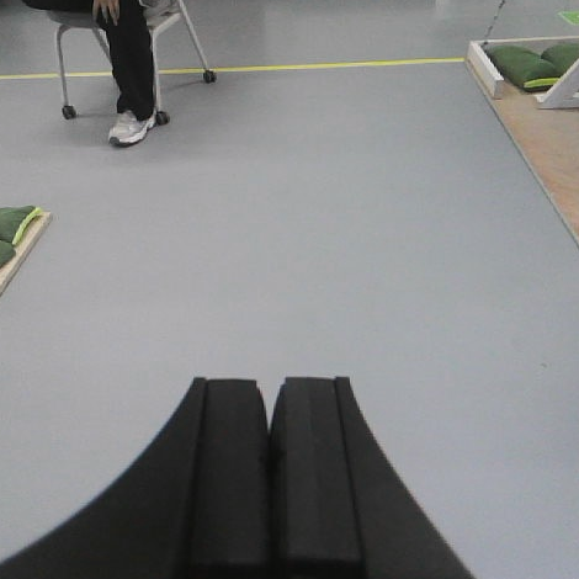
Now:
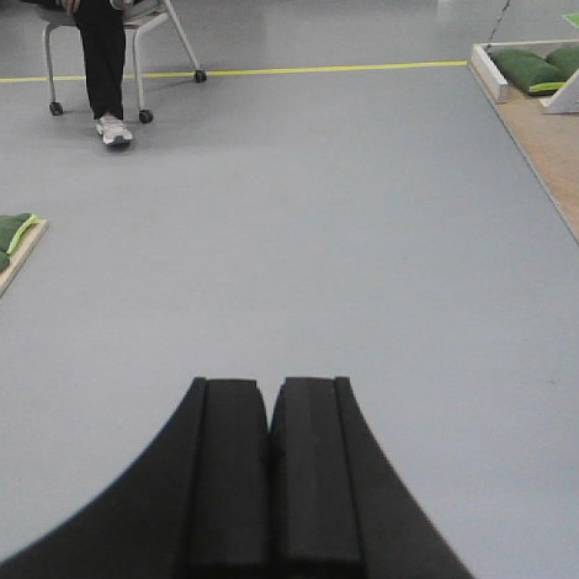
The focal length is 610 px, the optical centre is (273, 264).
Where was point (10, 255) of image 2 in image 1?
[15, 246]
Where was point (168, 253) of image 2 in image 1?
[170, 243]
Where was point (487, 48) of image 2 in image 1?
[483, 45]
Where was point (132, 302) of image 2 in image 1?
[135, 290]
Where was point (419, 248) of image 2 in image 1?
[415, 238]
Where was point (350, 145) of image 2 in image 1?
[348, 140]
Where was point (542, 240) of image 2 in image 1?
[536, 231]
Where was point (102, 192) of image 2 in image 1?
[105, 186]
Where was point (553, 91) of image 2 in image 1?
[548, 87]
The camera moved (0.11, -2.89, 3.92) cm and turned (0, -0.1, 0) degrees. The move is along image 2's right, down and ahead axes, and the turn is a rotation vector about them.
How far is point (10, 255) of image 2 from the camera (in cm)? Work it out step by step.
Match in image 1: (15, 246)
Lens distortion: small
With the camera's turn undone = (15, 246) rotated by (0, 0.1, 0) degrees = (16, 246)
Disparity in y = 246 - 255 = -9 px, too small to triangulate
Depth by eye ≈ 178.4 cm
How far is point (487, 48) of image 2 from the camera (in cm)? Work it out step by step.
Match in image 1: (483, 45)
Lens distortion: small
With the camera's turn undone = (483, 45) rotated by (0, 0.1, 0) degrees = (484, 45)
Disparity in x = 484 - 487 = -3 px, too small to triangulate
Depth by eye ≈ 285.8 cm
